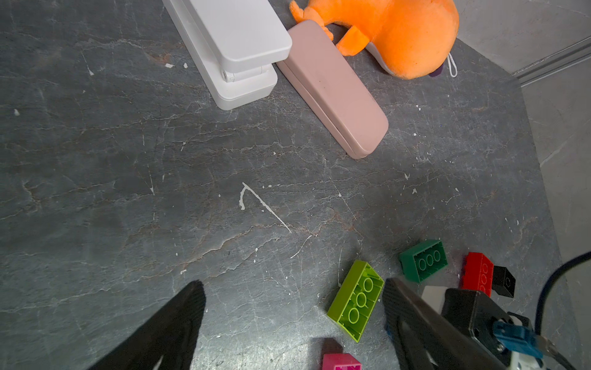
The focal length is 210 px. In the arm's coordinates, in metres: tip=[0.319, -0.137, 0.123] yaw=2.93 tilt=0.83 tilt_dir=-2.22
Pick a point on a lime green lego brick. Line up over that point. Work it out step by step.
Lime green lego brick: at (354, 303)
Where the gripper would land: (245, 266)
Offset right in the picture ≈ 0.109 m
Offset up in the picture ≈ -0.038 m
Picture right, in the arm's axes = (cos(yaw), sin(yaw)) = (cos(2.93), sin(2.93)) = (-0.978, 0.210)
Picture up, in the arm's axes = (-sin(yaw), cos(yaw)) = (-0.210, -0.978)
Move = offset right × picture right + offset up × picture up = 0.109 × (-0.978, 0.210) + (-0.038) × (-0.210, -0.978) = (-0.099, 0.060) m
Target = tip + move = (0.319, -0.137) + (-0.099, 0.060) = (0.220, -0.077) m
Distance to move = √((-0.099)² + 0.060²) = 0.116 m
Lined up already (within 0.02 m)? 0.116 ≥ 0.02, so no
